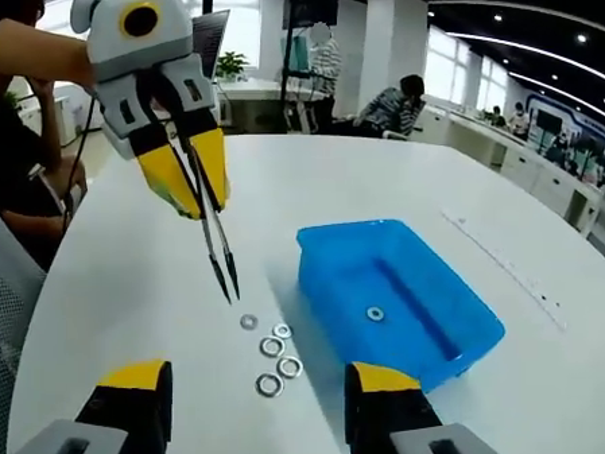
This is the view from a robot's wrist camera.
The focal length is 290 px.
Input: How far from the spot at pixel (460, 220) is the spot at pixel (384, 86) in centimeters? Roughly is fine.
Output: 397
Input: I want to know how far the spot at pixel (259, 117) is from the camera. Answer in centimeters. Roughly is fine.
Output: 275
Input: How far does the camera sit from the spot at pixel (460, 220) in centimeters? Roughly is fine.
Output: 45
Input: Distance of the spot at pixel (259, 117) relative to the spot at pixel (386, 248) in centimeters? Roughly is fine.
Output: 275
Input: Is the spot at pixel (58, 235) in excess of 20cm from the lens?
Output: Yes.
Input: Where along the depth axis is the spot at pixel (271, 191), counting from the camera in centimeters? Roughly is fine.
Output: 44
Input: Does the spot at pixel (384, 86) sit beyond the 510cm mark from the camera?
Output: No.
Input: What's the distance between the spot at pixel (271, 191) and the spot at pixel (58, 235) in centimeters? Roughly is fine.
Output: 54
